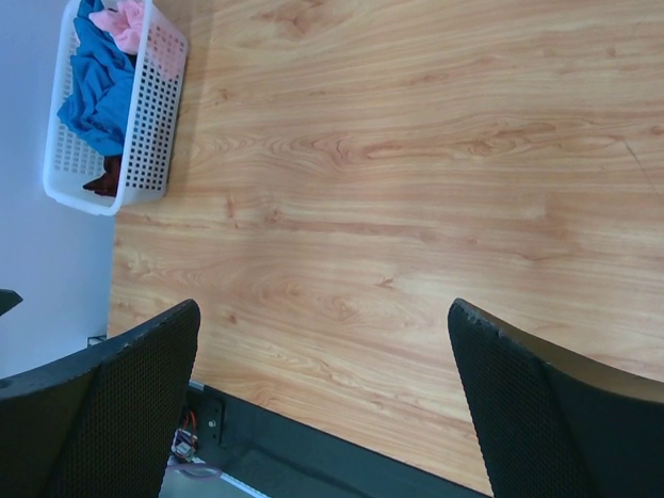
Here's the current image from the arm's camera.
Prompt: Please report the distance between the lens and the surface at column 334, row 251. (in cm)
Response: 53.2 cm

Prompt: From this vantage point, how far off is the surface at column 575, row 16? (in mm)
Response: 390 mm

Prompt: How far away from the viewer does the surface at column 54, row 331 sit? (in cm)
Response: 79.6 cm

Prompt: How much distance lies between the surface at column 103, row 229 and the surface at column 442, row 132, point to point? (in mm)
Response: 724 mm

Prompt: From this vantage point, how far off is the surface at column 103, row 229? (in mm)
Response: 854 mm

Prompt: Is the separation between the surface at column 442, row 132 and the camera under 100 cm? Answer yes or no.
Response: yes

